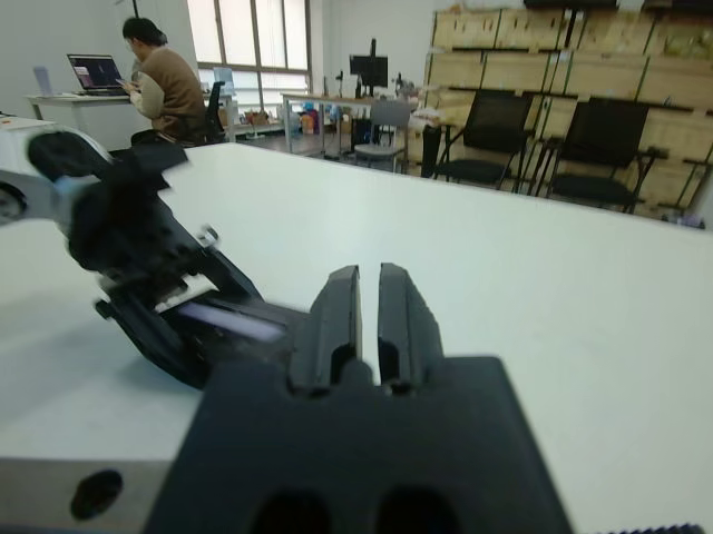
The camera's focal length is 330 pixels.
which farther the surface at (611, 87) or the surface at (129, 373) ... The surface at (611, 87).
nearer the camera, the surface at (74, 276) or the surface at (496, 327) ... The surface at (496, 327).
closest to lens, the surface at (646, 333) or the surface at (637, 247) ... The surface at (646, 333).
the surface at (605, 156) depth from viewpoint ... 2.196 m.
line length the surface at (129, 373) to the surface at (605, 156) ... 2.801 m.
